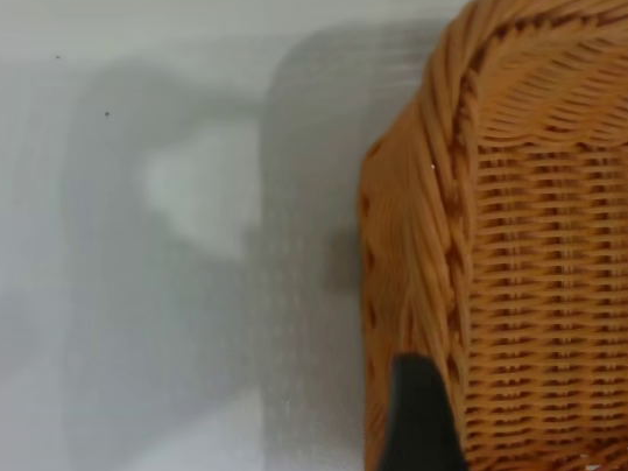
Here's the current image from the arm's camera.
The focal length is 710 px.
Q1. How far off is the basket @ (549, 248) from whoever took this picture?
A1. 27.4 centimeters

Q2. How far are pixel (566, 420) and the basket @ (549, 248) from each other?
A2. 18.0 centimeters

Q3. Which of pixel (314, 354) or pixel (566, 420) is the shorter distance from the camera?
A3. Pixel (566, 420)

Q4. depth from camera for pixel (423, 243)
A4. 16.5 centimeters

Q5. How far away from the viewer does pixel (592, 428) sit?
A5. 10.1 centimeters

